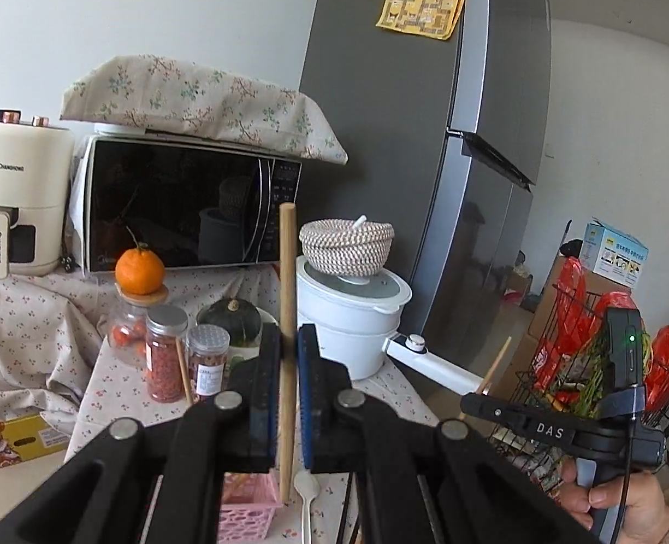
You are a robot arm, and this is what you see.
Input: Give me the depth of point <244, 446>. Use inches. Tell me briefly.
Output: Depth: 2.7 inches.
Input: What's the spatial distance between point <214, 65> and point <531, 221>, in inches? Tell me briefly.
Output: Approximately 107.2 inches.
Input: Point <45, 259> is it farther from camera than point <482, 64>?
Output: Nope
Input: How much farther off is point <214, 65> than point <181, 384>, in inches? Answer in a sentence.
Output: That's about 12.8 inches.
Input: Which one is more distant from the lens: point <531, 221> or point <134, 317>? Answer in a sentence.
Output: It's point <531, 221>.
